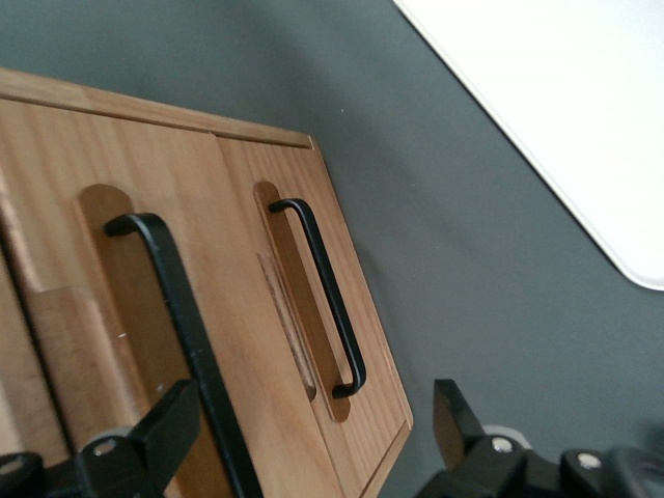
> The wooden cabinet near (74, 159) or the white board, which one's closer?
The wooden cabinet.
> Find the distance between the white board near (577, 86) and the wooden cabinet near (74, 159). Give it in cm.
36 cm.
